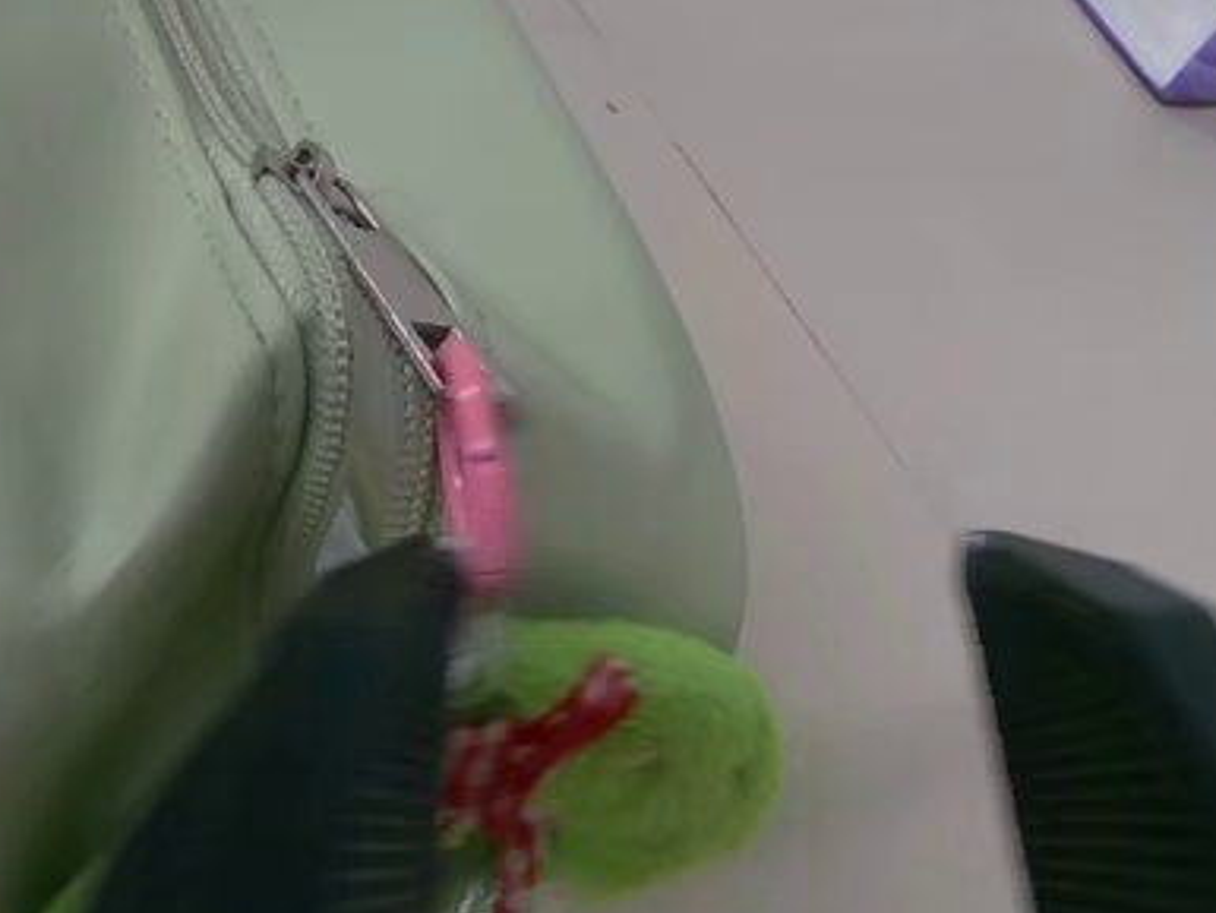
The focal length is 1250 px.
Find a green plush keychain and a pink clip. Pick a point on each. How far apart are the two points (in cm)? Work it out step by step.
Green plush keychain: pixel (674, 791), depth ≈ 11.5 cm
Pink clip: pixel (475, 469), depth ≈ 9.7 cm
Offset in the image plane ≈ 3.5 cm
Depth offset = 11.5 - 9.7 = 1.8 cm
Straight-line distance = √(offset in the image plane² + depth offset²) = √(3.5² + 1.8²) = 3.9 cm
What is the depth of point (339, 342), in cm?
10.2
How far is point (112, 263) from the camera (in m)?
0.102
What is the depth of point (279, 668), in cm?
8.4
